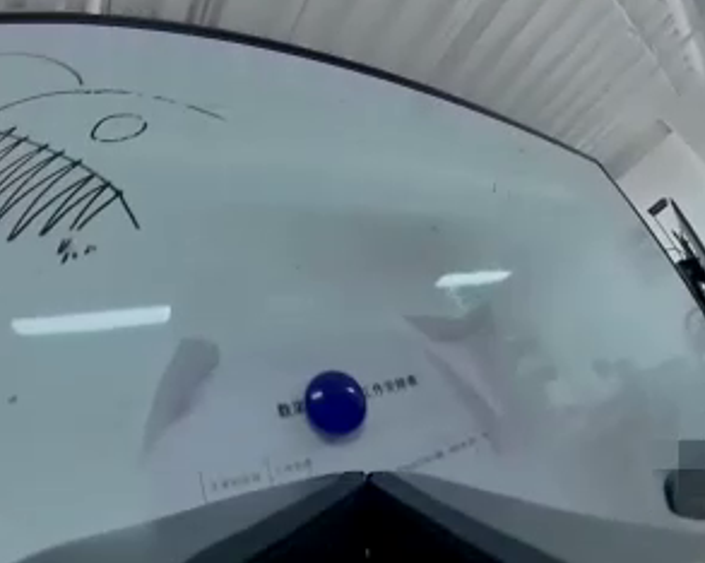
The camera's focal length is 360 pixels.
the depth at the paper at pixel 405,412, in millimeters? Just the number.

171

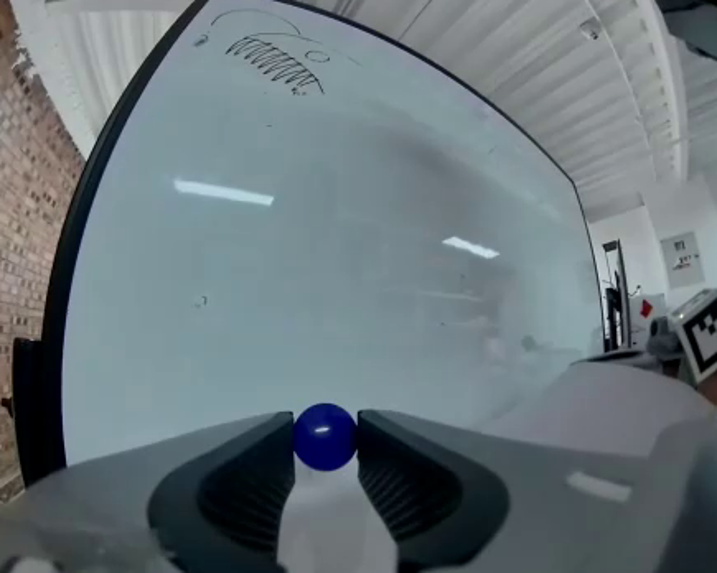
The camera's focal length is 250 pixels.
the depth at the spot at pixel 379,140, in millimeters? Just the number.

275

